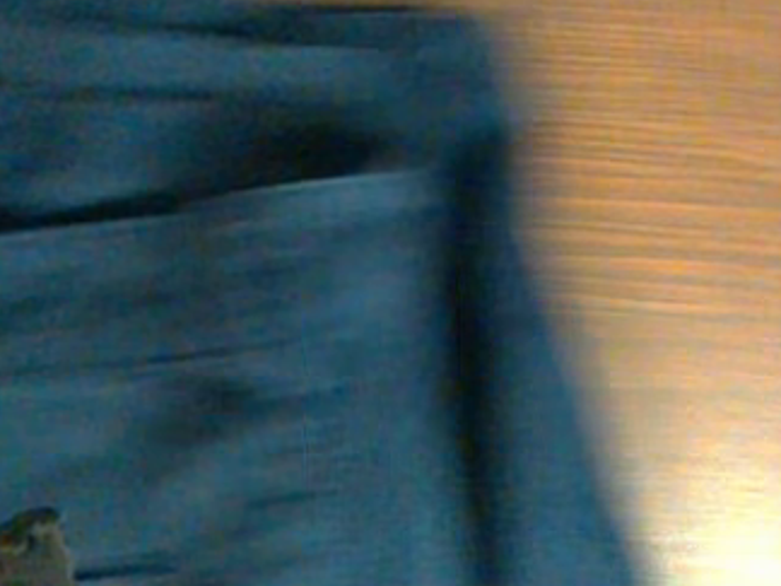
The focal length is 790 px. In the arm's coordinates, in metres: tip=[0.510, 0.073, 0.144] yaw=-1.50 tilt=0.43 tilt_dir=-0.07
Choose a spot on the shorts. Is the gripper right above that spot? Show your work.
Shorts: at (97, 367)
Where the gripper would land: (421, 365)
Offset right in the image ≈ -0.093 m
Offset up in the image ≈ 0.001 m
Image right, in the arm's axes = (cos(yaw), sin(yaw)) = (cos(-1.50), sin(-1.50)) = (0.071, -0.997)
Image up, in the arm's axes = (-sin(yaw), cos(yaw)) = (0.997, 0.071)
Move = offset right · image right + offset up · image up = -0.093 · (0.071, -0.997) + 0.001 · (0.997, 0.071) = (-0.006, 0.093) m
Goal = tip + move = (0.510, 0.073) + (-0.006, 0.093) = (0.504, 0.166) m
Distance to move = √((-0.006)² + 0.093²) = 0.093 m
Lined up (within 0.02 m)? 0.093 ≥ 0.02, so no
